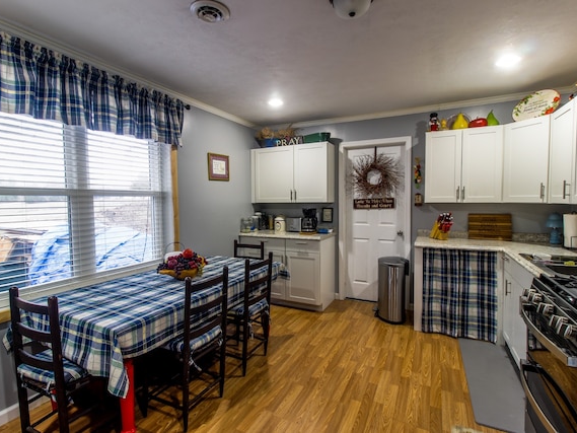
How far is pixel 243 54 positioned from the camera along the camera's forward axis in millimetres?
2299

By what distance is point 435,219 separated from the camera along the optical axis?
12.3 feet

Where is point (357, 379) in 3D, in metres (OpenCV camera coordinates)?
(0.53, 1.26, 2.43)

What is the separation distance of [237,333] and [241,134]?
8.54ft

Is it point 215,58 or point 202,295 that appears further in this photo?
point 215,58

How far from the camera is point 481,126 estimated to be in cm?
332

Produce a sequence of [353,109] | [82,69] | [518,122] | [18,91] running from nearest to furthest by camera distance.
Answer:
[18,91] → [82,69] → [518,122] → [353,109]

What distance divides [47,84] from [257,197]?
273 cm

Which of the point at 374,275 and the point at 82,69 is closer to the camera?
the point at 82,69

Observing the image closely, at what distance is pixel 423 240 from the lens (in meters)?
3.44

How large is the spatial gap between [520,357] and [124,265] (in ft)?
10.6

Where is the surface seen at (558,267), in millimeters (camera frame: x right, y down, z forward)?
(1811, 341, 2163)

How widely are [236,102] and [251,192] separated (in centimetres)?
134

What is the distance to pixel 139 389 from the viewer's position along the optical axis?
2.05 m

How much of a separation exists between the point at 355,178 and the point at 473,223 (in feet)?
4.74

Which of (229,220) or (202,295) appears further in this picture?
(229,220)

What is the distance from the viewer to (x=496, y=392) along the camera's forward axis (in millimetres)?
2273

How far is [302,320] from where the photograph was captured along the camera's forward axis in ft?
11.7

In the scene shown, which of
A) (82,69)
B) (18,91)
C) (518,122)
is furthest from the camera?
(518,122)

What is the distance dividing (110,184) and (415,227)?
3.33 m

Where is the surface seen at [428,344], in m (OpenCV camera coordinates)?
(1.33, 1.22, 3.02)

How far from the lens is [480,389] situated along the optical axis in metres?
2.31

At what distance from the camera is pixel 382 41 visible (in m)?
2.15
